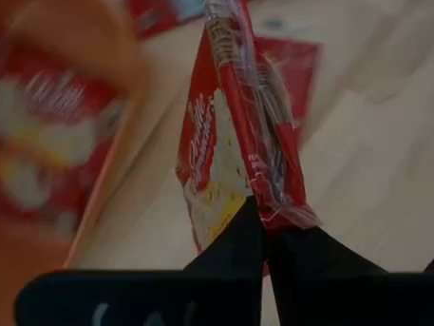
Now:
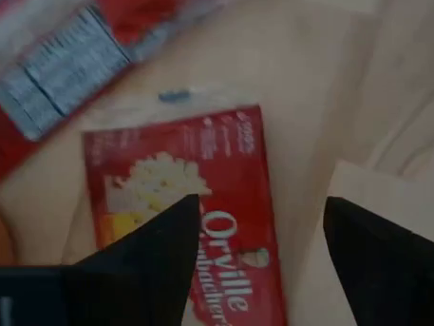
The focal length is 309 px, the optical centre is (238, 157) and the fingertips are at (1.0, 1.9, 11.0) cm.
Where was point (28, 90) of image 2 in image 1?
out of view
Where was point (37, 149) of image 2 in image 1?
[179, 26]
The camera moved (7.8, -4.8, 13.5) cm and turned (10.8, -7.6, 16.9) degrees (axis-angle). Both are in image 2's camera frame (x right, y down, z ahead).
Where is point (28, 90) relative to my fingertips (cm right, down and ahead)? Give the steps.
Match in image 1: out of view, so can't triangulate
Depth ≈ 17.1 cm
Right of the camera ≈ -11.8 cm
Down from the camera ≈ -3.8 cm
From the fingertips = (right, down, depth) − fingertips = (-11.8, -3.8, 17.1) − (1.0, 1.9, 11.0) = (-12.8, -5.7, 6.1) cm
Between the fingers? no
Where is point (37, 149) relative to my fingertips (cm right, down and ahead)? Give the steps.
Match in image 1: (179, 26)
Lens distortion: small
With the camera's turn undone = (179, 26) rotated by (-10.8, 7.6, -16.9) degrees = (198, 107)
Disparity in x = 198 − 37 = 161 px
Pixels from centre = 198 − 238 = -40 px
Depth = (focal length × move right − pixels from centre × move ahead) / disparity = (309 × 7.8 − (-40) × 13.5) / 161 = (2410.2 − (-540)) / 161 = 2950.2 / 161 = 18.3 cm
Right of the camera ≈ -12.1 cm
Down from the camera ≈ -0.5 cm
From the fingertips = (right, down, depth) − fingertips = (-12.1, -0.5, 18.3) − (1.0, 1.9, 11.0) = (-13.1, -2.4, 7.3) cm
Between the fingers? no
